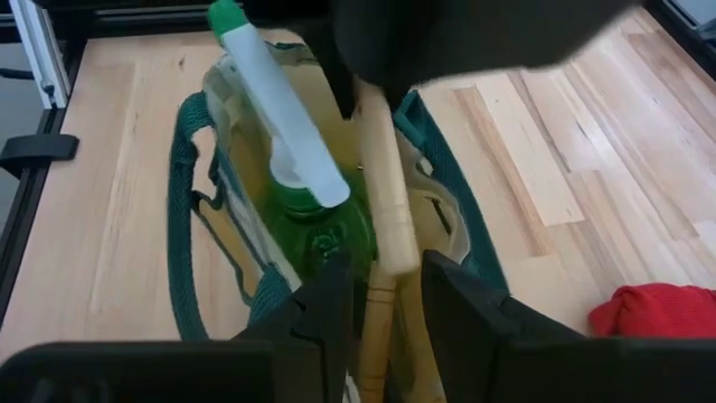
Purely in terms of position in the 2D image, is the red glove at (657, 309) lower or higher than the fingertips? Lower.
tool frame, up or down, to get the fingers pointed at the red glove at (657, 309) Down.
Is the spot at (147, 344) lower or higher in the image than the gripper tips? Lower.
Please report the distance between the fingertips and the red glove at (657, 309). 23.8 centimeters.
